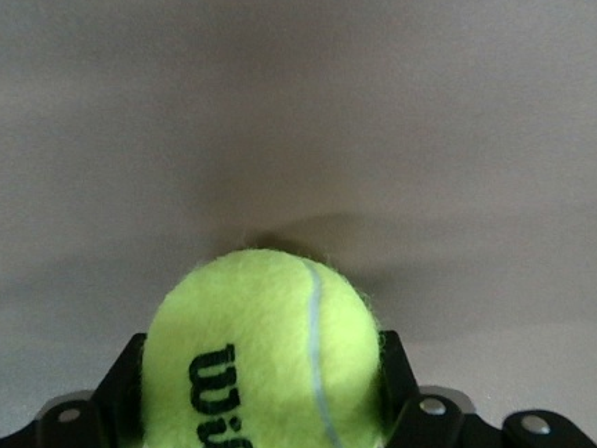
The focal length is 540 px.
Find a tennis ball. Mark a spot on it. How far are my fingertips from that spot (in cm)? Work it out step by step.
Where the fingertips would meet: pixel (265, 354), depth ≈ 16.4 cm
Tennis ball: pixel (261, 396), depth ≈ 11.5 cm
Ahead = object depth − fingertip depth = 11.5 − 16.4 = -4.9 cm
Right of the fingertips ≈ 0.2 cm
Down from the fingertips ≈ -0.9 cm
Straight-line distance = √(ahead² + right² + down²) = √((-4.9)² + 0.2² + (-0.9)²) = 5.0 cm
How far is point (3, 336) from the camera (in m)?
0.18
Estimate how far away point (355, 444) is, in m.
0.12
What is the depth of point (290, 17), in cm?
13.3
